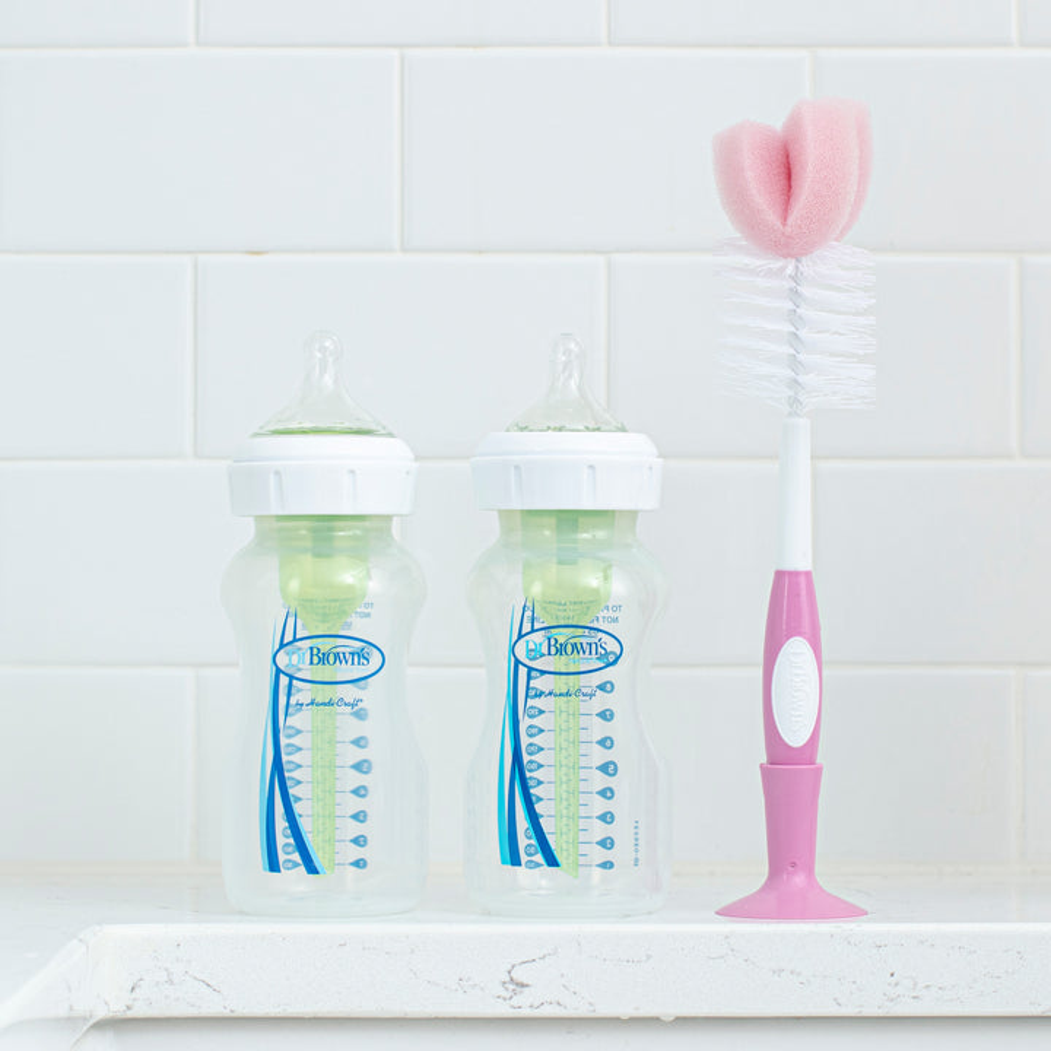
- depth gap the spot at 240,280 vs the second clear baby bottle at 565,664: 0.12 meters.
- straight-line distance the second clear baby bottle at 565,664 to the pink suction cup stand at 791,853: 0.09 meters.
- direct distance the clear baby bottle at 323,666–the spot at 517,853: 0.09 meters.
- the spot at 567,241–the spot at 240,280 distance: 0.12 meters.
- depth of the clear baby bottle at 323,666: 0.73 meters.
- distance camera to the pink suction cup stand: 0.72 meters.
- the spot at 567,241 z distance from camera: 0.85 meters.
